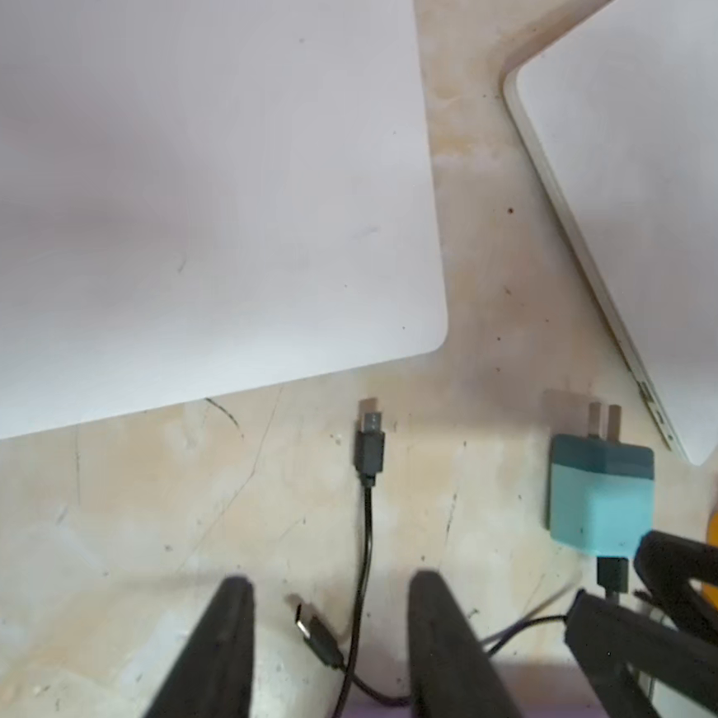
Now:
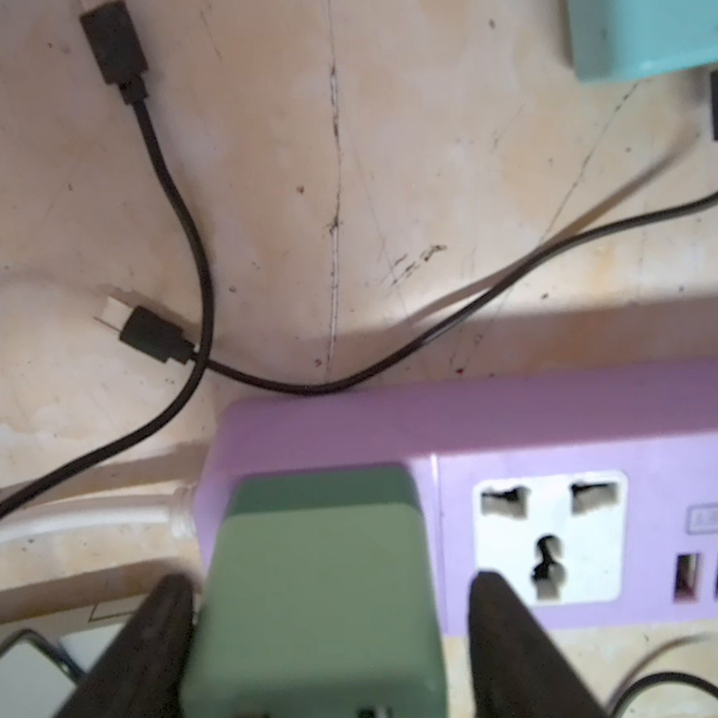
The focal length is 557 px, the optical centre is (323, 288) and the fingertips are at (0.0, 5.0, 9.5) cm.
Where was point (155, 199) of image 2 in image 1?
[348, 543]
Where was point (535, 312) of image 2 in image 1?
[509, 663]
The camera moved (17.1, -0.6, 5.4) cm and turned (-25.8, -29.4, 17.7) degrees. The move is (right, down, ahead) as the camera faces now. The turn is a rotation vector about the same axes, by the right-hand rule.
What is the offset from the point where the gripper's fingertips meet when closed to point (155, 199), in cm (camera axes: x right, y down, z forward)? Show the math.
In image 1: (348, 543)
Lens distortion: small
With the camera's turn undone = (348, 543) rotated by (25.8, 29.4, -17.7) degrees = (702, 227)
Disparity in x = 702 - 155 = 547 px
Pixels from centre = 702 - 323 = 379 px
Depth = (focal length · move right - pixels from centre · move ahead) / disparity = (557 · 17.1 - 379 · 5.4) / 547 = (9524.7 - 2046.6) / 547 = 7478.1 / 547 = 13.7 cm
Right of the camera = (x - centre x) · depth / focal length = (155 - 323) · 13.7 / 557 = -4.1 cm
Down from the camera = (y - centre y) · depth / focal length = (199 - 288) · 13.7 / 557 = -2.2 cm
Offset = (right, down, depth) - fingertips = (-4.1, -2.2, 13.7) - (0.0, 5.0, 9.5) = (-4.1, -7.2, 4.2) cm
Is that point where the fingertips would close? no
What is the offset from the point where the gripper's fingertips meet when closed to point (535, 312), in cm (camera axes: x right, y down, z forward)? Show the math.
In image 1: (509, 663)
Lens distortion: small
With the camera's turn undone = (509, 663) rotated by (25.8, 29.4, -17.7) degrees = (958, 312)
Disparity in x = 958 - 535 = 423 px
Pixels from centre = 958 - 323 = 635 px
Depth = (focal length · move right - pixels from centre · move ahead) / disparity = (557 · 17.1 - 635 · 5.4) / 423 = (9524.7 - 3429) / 423 = 6095.7 / 423 = 14.4 cm
Right of the camera = (x - centre x) · depth / focal length = (535 - 323) · 14.4 / 557 = 5.5 cm
Down from the camera = (y - centre y) · depth / focal length = (312 - 288) · 14.4 / 557 = 0.6 cm
Offset = (right, down, depth) - fingertips = (5.5, 0.6, 14.4) - (0.0, 5.0, 9.5) = (5.5, -4.4, 4.9) cm
Is that point where the fingertips would close? no
